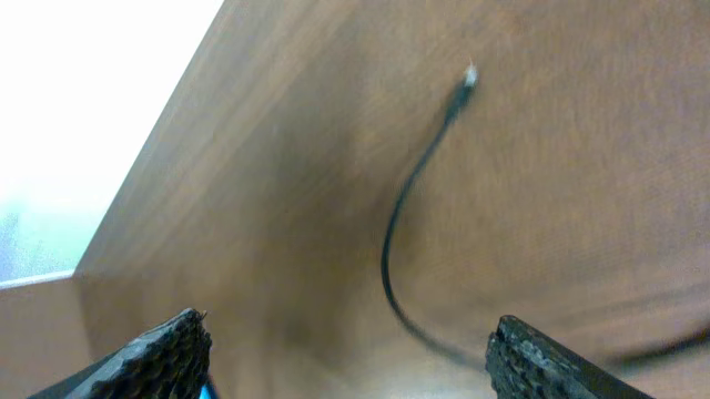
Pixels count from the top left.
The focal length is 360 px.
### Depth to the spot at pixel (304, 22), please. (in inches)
12.3 in

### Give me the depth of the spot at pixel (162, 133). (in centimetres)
49.8 cm

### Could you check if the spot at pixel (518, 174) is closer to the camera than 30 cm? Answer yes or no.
yes

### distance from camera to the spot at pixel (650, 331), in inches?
6.7 in

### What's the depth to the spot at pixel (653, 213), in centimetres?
16.7 cm

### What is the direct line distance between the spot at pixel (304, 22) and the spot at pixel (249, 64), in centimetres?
8.5 cm

